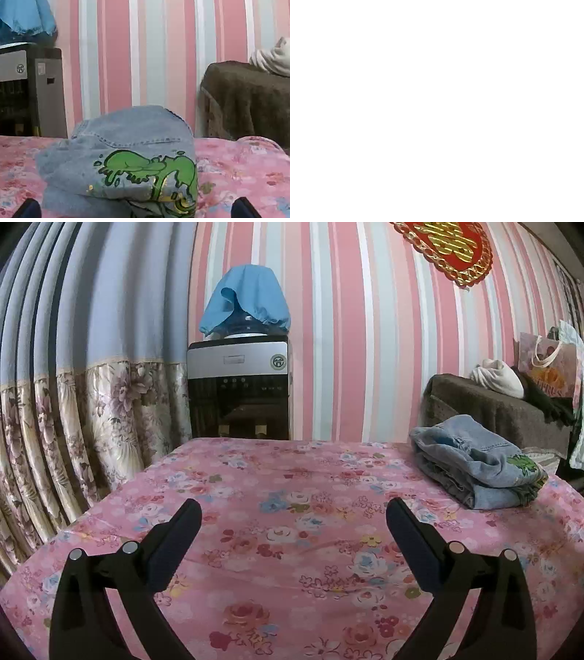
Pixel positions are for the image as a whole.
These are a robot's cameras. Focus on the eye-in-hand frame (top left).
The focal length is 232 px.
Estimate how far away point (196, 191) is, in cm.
24.6
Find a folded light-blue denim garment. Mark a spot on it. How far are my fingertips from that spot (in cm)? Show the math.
Where the fingertips would meet: at (136, 194), depth ~ 12.9 cm
Folded light-blue denim garment: at (123, 173), depth ~ 25.2 cm
Ahead = object depth - fingertip depth = 25.2 - 12.9 = 12.3 cm
Right of the fingertips ~ -1.3 cm
Down from the fingertips ~ 1.0 cm
Total distance = sqrt(ahead**2 + right**2 + down**2) = sqrt(12.3**2 + (-1.3)**2 + 1.0**2) = 12.4 cm
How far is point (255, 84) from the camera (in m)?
0.535
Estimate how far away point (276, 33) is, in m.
0.869
